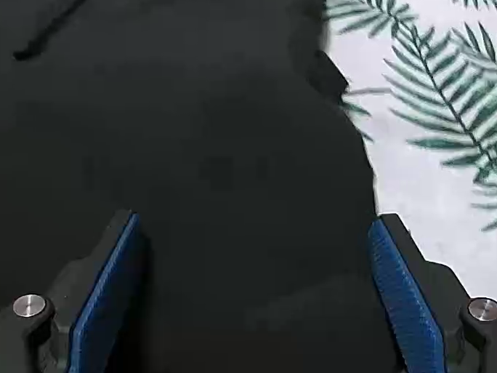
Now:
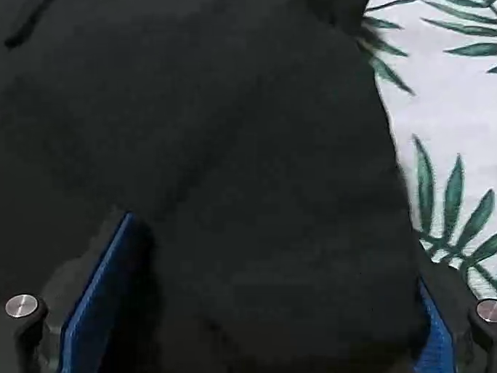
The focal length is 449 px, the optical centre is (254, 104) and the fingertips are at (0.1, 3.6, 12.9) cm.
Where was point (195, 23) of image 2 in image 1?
[205, 76]
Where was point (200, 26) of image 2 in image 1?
[209, 80]
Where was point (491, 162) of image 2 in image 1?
[437, 240]
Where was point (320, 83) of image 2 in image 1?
[317, 144]
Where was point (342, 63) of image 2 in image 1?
[336, 130]
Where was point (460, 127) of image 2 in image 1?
[414, 207]
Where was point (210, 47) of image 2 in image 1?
[217, 100]
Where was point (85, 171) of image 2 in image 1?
[88, 184]
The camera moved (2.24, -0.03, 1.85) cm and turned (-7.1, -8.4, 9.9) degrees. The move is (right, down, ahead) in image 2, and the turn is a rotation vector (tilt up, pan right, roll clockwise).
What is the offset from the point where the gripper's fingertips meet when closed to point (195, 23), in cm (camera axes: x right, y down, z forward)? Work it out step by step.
Same point in image 1: (205, 76)
Lens distortion: small
With the camera's turn undone = (205, 76) rotated by (7.1, 8.4, -9.9) degrees = (262, 23)
Parallax in x = 262 - 195 = 67 px
Pixels from centre = 262 - 254 = 8 px
Depth = (focal length · move right - pixels from centre · move ahead) / parallax = (449 · 2.24 - 8 · 1.85) / 67 = (1005.76 - 14.8) / 67 = 990.96 / 67 = 14.8 cm
Right of the camera = (x - centre x) · depth / focal length = (195 - 254) · 14.8 / 449 = -1.9 cm
Down from the camera = (y - centre y) · depth / focal length = (23 - 104) · 14.8 / 449 = -2.7 cm
Offset = (right, down, depth) - fingertips = (-1.9, -2.7, 14.8) - (0.1, 3.6, 12.9) = (-2.0, -6.3, 1.9) cm
Between the fingers? no
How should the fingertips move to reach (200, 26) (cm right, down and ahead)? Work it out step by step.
Same point in image 1: (209, 80)
Lens distortion: small
With the camera's turn undone = (209, 80) rotated by (7.1, 8.4, -9.9) degrees = (266, 26)
Parallax in x = 266 - 200 = 66 px
Pixels from centre = 266 - 254 = 12 px
Depth = (focal length · move right - pixels from centre · move ahead) / parallax = (449 · 2.24 - 12 · 1.85) / 66 = (1005.76 - 22.2) / 66 = 983.56 / 66 = 14.9 cm
Right of the camera = (x - centre x) · depth / focal length = (200 - 254) · 14.9 / 449 = -1.8 cm
Down from the camera = (y - centre y) · depth / focal length = (26 - 104) · 14.9 / 449 = -2.6 cm
Offset = (right, down, depth) - fingertips = (-1.8, -2.6, 14.9) - (0.1, 3.6, 12.9) = (-1.9, -6.2, 2.0) cm
Between the fingers? no
